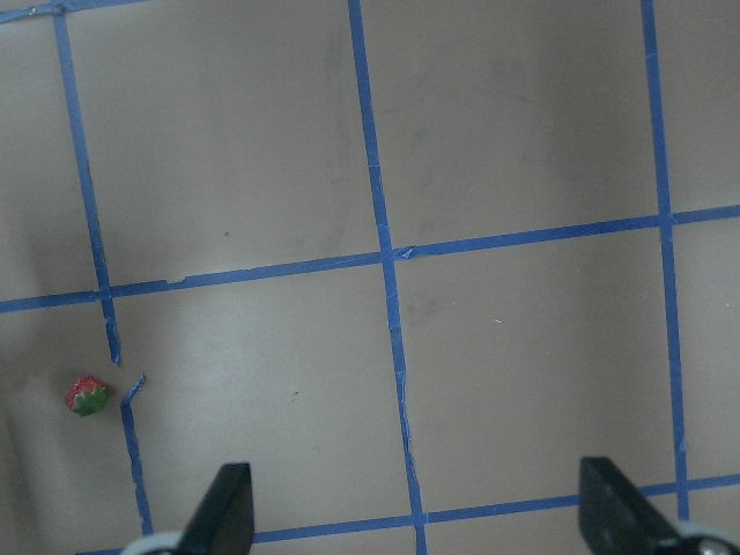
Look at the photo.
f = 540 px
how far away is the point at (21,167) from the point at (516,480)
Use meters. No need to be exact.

0.50 m

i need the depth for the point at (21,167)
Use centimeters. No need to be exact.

45 cm

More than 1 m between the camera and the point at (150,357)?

Nope

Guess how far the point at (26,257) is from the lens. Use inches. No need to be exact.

18 in

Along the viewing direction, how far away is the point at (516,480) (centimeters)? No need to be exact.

48 cm

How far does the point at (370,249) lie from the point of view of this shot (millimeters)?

452 mm

